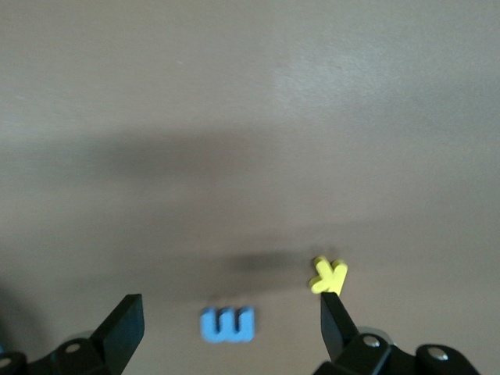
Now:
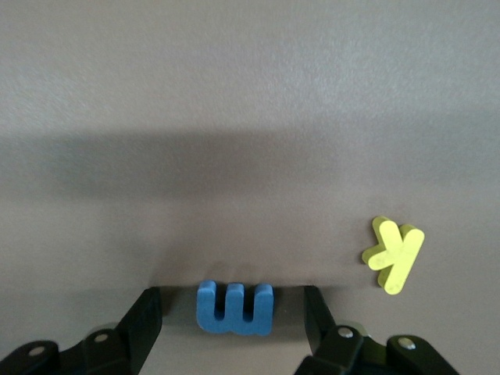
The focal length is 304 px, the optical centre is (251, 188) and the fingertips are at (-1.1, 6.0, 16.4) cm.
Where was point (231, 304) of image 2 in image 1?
[224, 322]
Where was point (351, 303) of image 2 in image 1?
[305, 315]
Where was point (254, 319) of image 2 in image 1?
[240, 330]
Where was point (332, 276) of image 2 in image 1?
[291, 298]
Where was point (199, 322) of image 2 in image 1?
[203, 336]
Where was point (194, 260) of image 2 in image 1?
[197, 294]
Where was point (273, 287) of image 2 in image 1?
[253, 308]
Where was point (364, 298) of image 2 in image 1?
[312, 313]
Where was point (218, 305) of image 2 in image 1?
[215, 324]
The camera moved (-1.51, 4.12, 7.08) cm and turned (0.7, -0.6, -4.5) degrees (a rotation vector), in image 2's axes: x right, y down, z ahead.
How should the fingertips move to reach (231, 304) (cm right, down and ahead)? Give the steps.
Match in image 1: (224, 322)
Lens distortion: small
Without the rotation = (224, 322) rotated by (-0.7, 0.6, 4.5) degrees = (216, 324)
Shift in y = 324 − 304 = 20 px
Pixels from centre = 324 − 188 = 136 px
Depth = (focal length × move down − pixels from centre × move ahead) / shift = (304 × 4.12 − 136 × 7.08) / 20 = (1252.48 − 962.88) / 20 = 289.6 / 20 = 14.5 cm
Right of the camera = (x − centre x) × depth / focal length = (231 − 251) × 14.5 / 304 = -1.0 cm
Down from the camera = (y − centre y) × depth / focal length = (304 − 188) × 14.5 / 304 = 5.5 cm
From the fingertips = (right, down, depth) − fingertips = (-1.0, 5.5, 14.5) − (-1.1, 6.0, 16.4) = (0.1, -0.5, -1.9) cm
Would the fingertips close on that exact spot? yes
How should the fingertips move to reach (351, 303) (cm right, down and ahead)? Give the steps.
Match in image 1: (305, 315)
Lens distortion: small
Without the rotation = (305, 315) rotated by (-0.7, 0.6, 4.5) degrees = (298, 324)
Shift in x = 298 − 351 = -53 px
Pixels from centre = 298 − 251 = 47 px
Depth = (focal length × move right − pixels from centre × move ahead) / shift = (304 × (-1.51) − 47 × 7.08) / (-53) = (-459.04 − 332.76) / (-53) = -791.8 / (-53) = 14.9 cm
Right of the camera = (x − centre x) × depth / focal length = (351 − 251) × 14.9 / 304 = 4.9 cm
Down from the camera = (y − centre y) × depth / focal length = (303 − 188) × 14.9 / 304 = 5.6 cm
From the fingertips = (right, down, depth) − fingertips = (4.9, 5.6, 14.9) − (-1.1, 6.0, 16.4) = (6.0, -0.4, -1.5) cm
Would the fingertips close on that exact spot? no
